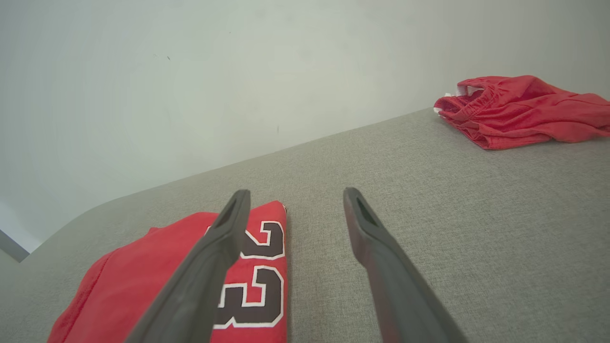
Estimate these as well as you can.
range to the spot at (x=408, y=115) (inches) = 17.1
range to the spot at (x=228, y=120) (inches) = 24.6
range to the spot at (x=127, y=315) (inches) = 6.9
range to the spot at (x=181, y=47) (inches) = 21.2
